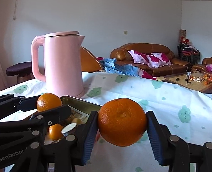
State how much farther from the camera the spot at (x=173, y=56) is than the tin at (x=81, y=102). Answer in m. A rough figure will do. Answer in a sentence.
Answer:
Depth difference is 3.0 meters.
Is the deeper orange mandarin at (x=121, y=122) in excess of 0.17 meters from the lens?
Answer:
Nope
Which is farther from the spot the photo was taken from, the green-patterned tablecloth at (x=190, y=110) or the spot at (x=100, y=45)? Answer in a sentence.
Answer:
The spot at (x=100, y=45) is deeper.
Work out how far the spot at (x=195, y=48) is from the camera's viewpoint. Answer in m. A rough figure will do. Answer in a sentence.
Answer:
The camera is 3.3 meters from the spot at (x=195, y=48).
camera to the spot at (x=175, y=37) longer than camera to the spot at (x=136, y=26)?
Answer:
Yep
